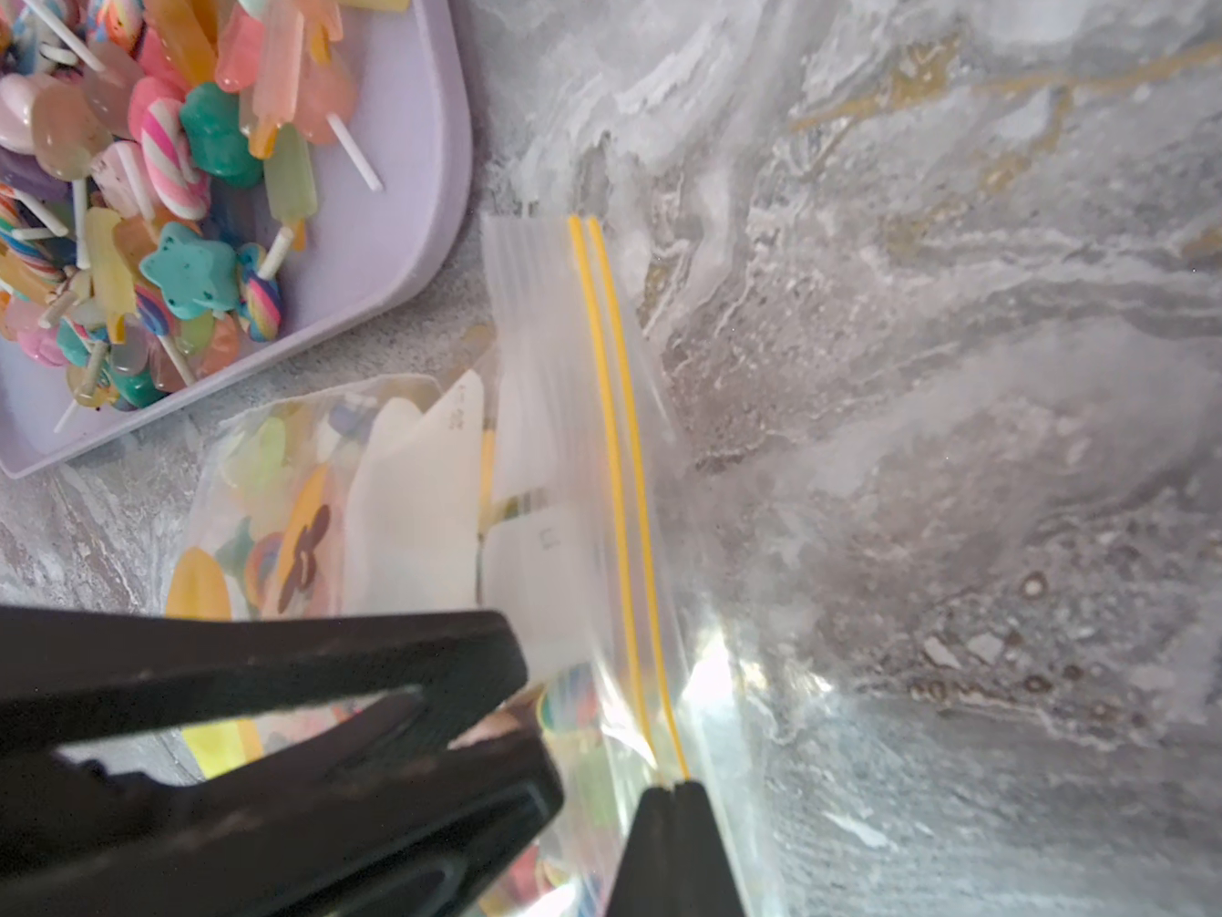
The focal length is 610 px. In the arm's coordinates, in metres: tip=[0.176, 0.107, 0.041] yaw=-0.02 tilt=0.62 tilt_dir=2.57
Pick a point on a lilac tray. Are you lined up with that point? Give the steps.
Lilac tray: at (381, 240)
Where the gripper would land if lowered vertically: (757, 714)
Offset right in the picture ≈ -0.104 m
Offset up in the picture ≈ 0.095 m
Picture right, in the arm's axes = (cos(yaw), sin(yaw)) = (cos(-0.02), sin(-0.02)) = (1.000, -0.020)
Picture up, in the arm's axes = (-sin(yaw), cos(yaw)) = (0.020, 1.000)
Move = offset right * picture right + offset up * picture up = -0.104 * (1.000, -0.020) + 0.095 * (0.020, 1.000) = (-0.102, 0.097) m
Target = tip + move = (0.176, 0.107) + (-0.102, 0.097) = (0.074, 0.204) m
Length of the move = sqrt((-0.102)^2 + 0.097^2) = 0.141 m
Lined up (within 0.02 m)? 0.141 >= 0.02, so no
